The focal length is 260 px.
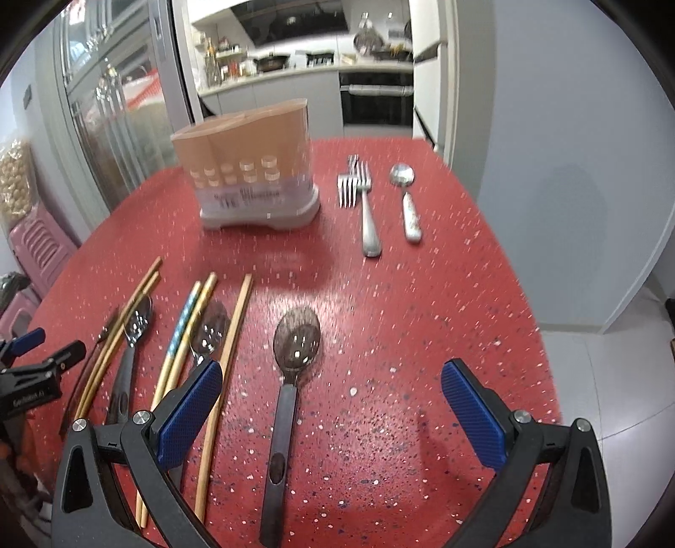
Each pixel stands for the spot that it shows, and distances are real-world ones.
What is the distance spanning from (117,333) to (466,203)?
43.4cm

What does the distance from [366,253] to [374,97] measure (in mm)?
1810

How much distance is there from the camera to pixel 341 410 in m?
0.146

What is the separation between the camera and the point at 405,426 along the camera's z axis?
0.134m

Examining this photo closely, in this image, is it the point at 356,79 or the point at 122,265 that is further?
the point at 356,79

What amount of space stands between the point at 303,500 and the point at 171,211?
442 millimetres

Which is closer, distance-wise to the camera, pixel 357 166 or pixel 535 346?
pixel 535 346

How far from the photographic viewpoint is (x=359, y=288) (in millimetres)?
212

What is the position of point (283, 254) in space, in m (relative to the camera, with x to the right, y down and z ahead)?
(-0.046, -0.033, 0.251)

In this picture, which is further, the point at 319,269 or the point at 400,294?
the point at 319,269

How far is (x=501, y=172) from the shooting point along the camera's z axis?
0.393 meters

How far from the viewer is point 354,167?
37.7 cm

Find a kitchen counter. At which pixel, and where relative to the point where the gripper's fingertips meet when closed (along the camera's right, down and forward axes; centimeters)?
(304,72), offset (-19.0, -159.5, 125.5)

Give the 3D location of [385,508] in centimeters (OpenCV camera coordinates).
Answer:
(3.0, 12.1, 10.2)

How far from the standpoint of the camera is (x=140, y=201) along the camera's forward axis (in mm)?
451

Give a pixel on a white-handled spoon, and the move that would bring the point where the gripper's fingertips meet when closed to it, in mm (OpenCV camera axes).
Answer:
(407,202), offset (87, -134, 149)

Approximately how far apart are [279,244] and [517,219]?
517mm

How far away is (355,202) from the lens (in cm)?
30.4

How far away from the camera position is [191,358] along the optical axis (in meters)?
0.178

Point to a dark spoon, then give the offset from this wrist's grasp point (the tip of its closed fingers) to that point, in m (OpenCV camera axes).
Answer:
(295,337), offset (-0.024, -0.003, 0.043)
